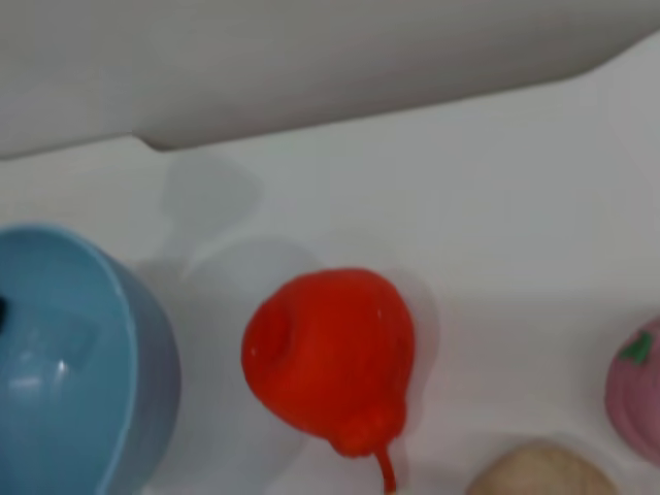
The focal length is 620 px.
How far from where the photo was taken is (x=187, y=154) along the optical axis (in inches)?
18.10

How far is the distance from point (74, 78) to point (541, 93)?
319mm

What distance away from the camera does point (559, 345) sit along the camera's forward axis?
29.3 centimetres

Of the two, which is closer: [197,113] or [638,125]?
[638,125]

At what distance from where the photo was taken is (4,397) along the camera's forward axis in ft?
1.31

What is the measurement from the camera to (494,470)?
277 millimetres

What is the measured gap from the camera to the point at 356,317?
0.921ft

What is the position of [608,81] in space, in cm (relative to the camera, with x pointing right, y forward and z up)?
(14.2, 33.1, 8.8)

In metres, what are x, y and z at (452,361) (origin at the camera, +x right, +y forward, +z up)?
(0.058, 0.313, -0.056)

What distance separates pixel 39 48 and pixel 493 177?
31.4 centimetres

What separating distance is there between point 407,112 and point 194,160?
0.17 metres

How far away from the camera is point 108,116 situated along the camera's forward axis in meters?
0.48

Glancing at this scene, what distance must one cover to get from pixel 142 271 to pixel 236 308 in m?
0.09

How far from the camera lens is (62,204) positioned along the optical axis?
50.2 cm

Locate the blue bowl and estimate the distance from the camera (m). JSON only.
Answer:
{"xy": [62, 352], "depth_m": 0.399}

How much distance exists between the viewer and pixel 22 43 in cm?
42.3

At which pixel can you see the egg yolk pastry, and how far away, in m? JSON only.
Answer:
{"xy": [541, 475], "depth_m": 0.262}

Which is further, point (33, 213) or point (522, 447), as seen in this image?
point (33, 213)
